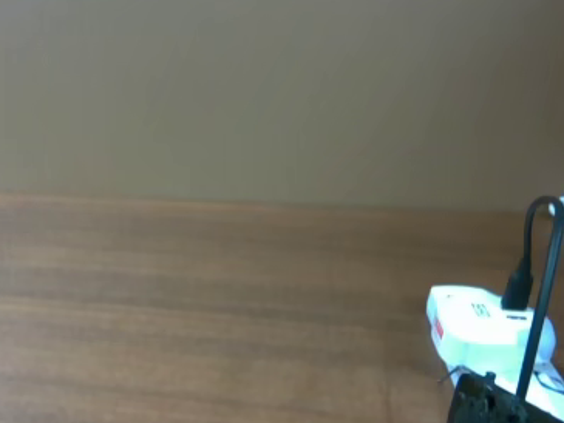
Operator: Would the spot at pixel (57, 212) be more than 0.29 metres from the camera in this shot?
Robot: Yep.
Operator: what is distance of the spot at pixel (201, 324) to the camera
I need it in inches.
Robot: 16.2 inches.
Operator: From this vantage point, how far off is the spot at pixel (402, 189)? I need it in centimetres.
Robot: 63.7 centimetres.
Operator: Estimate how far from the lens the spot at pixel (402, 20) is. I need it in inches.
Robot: 21.7 inches.
